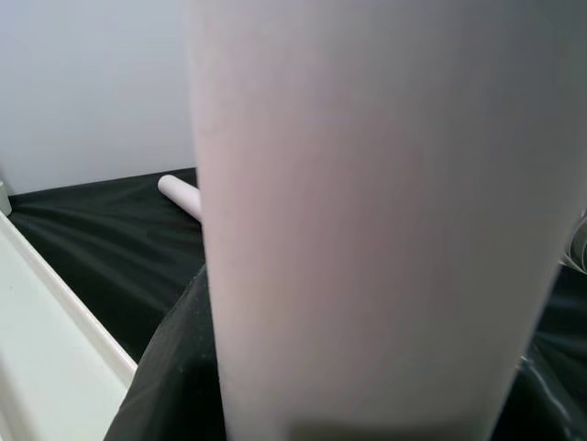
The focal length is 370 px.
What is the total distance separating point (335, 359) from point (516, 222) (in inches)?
1.26

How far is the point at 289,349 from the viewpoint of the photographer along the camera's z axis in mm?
57

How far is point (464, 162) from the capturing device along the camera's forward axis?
46mm

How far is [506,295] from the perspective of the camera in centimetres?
5.4

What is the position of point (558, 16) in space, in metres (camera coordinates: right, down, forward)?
(0.029, -0.022, 0.040)

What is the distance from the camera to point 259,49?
0.04 m

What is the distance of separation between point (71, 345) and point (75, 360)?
19mm

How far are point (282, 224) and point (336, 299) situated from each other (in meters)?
0.01

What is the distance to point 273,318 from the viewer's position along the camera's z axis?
0.06m

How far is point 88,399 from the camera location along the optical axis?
0.779 feet

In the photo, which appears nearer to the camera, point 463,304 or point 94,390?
point 463,304

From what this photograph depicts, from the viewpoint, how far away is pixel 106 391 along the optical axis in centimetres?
24.2

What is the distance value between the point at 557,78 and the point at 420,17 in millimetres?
18

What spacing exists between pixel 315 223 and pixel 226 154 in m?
0.02

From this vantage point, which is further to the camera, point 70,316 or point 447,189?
point 70,316

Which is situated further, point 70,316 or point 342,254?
point 70,316

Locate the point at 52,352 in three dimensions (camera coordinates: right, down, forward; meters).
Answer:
(-0.180, 0.101, 0.276)

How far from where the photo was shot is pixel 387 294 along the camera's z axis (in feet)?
0.17

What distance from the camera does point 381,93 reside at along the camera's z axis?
44mm

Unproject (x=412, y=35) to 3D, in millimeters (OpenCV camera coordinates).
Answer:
(13, -20, 41)

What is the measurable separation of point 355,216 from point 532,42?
2.8 cm
